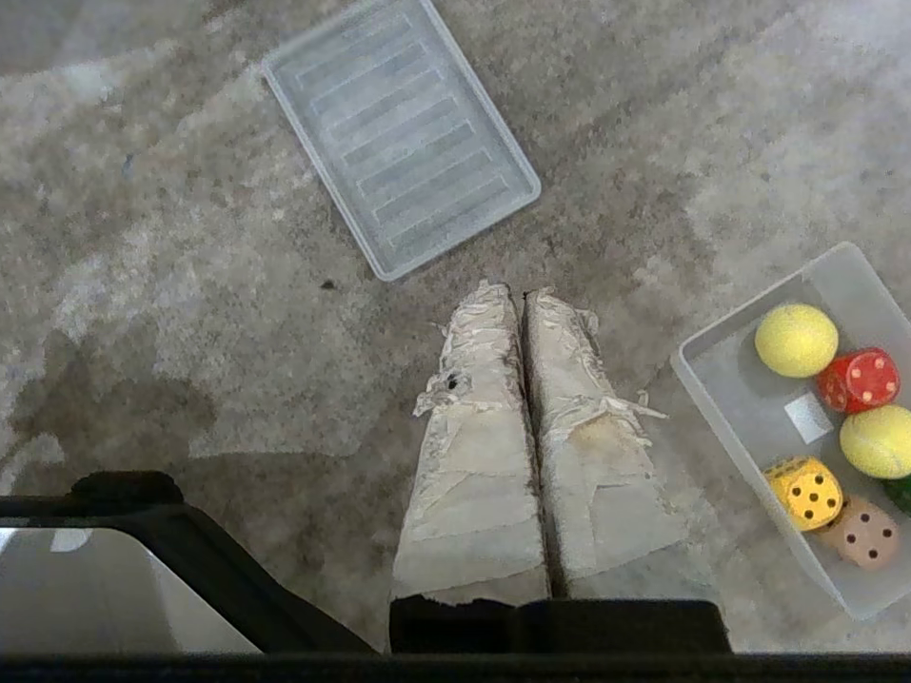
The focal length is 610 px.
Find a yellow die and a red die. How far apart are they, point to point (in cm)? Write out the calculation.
Yellow die: pixel (802, 481), depth ≈ 50.7 cm
Red die: pixel (858, 381), depth ≈ 51.3 cm
Difference across the image ≈ 9.7 cm
Depth difference = 51.3 - 50.7 = 0.6 cm
Straight-line distance = sqrt(difference across the image^2 + depth difference^2) = sqrt(9.7^2 + 0.6^2) = 9.7 cm
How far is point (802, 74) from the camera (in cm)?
58.8
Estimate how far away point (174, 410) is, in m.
0.59
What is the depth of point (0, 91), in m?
0.63
